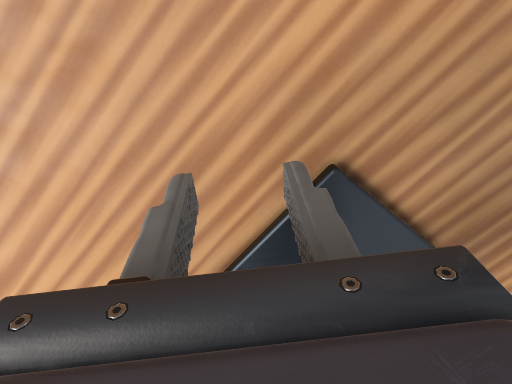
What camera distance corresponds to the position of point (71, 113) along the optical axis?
21.0 cm

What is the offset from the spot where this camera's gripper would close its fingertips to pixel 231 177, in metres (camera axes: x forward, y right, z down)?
(0.076, -0.010, -0.007)

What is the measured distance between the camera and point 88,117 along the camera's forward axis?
0.694 feet

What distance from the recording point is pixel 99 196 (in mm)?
240

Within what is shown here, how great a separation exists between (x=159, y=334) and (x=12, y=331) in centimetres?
3.2

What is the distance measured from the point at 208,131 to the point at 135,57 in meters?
0.062

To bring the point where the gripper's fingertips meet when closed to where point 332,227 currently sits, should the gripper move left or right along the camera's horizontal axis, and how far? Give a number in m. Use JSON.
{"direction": "right", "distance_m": 0.034}

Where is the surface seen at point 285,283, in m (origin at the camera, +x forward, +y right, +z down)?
(0.072, 0.007, 0.020)

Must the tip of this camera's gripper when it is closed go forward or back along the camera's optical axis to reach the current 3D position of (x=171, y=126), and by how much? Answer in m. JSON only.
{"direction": "forward", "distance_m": 0.054}

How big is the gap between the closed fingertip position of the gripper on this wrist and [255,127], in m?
0.071

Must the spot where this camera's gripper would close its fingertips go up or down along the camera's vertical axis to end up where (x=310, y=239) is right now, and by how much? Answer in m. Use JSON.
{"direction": "down", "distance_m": 0.019}

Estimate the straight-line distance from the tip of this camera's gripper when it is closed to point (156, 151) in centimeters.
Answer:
9.0

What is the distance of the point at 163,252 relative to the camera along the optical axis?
107 millimetres

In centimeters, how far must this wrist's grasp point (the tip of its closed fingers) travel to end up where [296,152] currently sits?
8.2

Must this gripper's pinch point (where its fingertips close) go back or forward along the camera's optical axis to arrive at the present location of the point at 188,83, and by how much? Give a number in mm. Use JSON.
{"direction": "forward", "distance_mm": 41}

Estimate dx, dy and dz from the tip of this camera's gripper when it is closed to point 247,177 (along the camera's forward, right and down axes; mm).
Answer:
(77, 2, -7)

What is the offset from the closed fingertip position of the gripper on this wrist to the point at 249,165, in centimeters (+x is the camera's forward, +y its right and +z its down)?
(7.2, 0.4, -1.6)

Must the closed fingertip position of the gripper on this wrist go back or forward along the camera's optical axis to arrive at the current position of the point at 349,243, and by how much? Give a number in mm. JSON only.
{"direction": "back", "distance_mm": 63}

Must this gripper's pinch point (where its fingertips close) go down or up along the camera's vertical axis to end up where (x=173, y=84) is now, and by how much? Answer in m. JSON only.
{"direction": "up", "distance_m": 0.064}

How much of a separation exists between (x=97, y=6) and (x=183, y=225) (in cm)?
14.2
